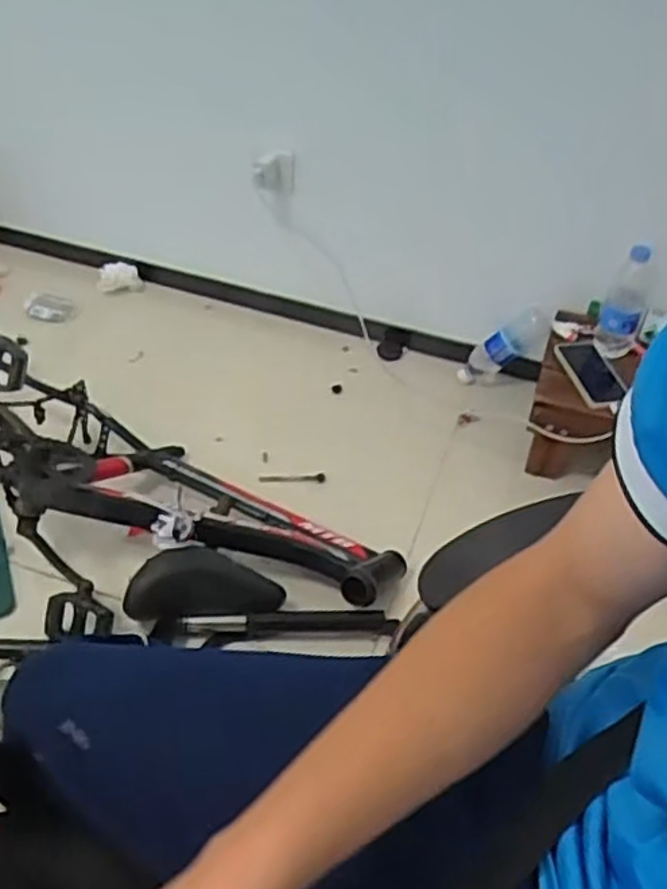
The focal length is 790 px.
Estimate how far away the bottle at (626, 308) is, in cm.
140.7
